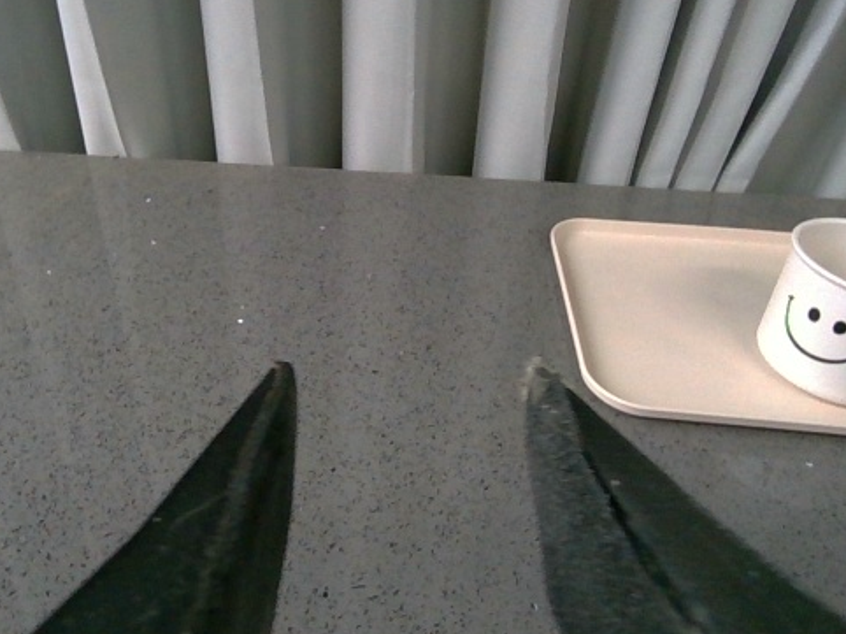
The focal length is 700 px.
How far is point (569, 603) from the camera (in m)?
0.08
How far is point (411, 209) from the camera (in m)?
0.63
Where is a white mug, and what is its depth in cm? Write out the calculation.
Pixel: (832, 324)
Opposite edges: (831, 218), (831, 401)
Apparent size = 401 − 218 = 183 px
Physical size ≈ 11.5 cm
Distance = focal length × physical size / apparent size = 700 × 11.5 / 183 = 44.0 cm
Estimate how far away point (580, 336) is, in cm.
48.0
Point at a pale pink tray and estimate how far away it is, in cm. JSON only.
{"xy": [666, 299], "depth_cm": 51.9}
